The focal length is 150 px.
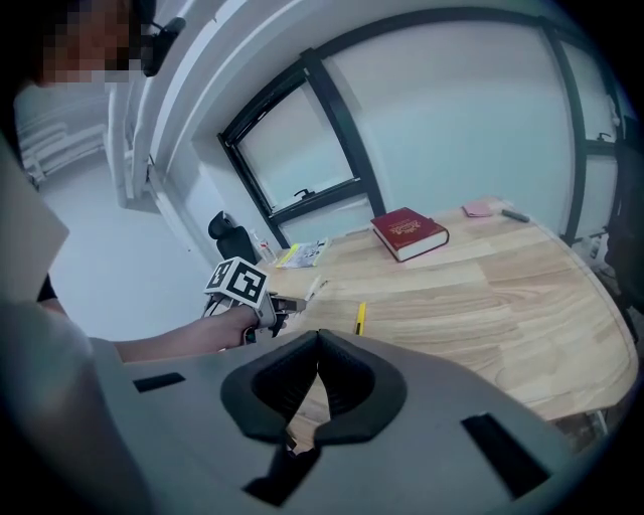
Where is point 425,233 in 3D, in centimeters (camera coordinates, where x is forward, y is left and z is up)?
(39.2, -31.3, 6.0)

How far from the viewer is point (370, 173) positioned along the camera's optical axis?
804 mm

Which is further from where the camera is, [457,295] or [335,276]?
[335,276]

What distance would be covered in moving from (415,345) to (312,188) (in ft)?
3.664

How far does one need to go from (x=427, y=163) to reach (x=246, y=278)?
1072mm

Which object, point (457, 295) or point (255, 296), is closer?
point (255, 296)

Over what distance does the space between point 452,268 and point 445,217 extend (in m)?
0.295

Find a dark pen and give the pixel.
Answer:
(516,215)

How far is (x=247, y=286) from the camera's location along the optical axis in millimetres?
217

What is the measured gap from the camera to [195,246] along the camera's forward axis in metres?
1.286

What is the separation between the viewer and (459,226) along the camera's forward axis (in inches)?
15.90

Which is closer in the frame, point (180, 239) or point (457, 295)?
point (457, 295)

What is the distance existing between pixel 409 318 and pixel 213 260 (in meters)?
1.773

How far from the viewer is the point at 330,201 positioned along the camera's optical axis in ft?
3.460

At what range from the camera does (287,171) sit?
1068 mm

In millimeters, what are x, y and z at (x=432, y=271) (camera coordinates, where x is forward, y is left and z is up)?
(336, -291, -43)

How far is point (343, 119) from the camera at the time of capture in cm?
66.9

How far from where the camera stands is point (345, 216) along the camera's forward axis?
1124mm
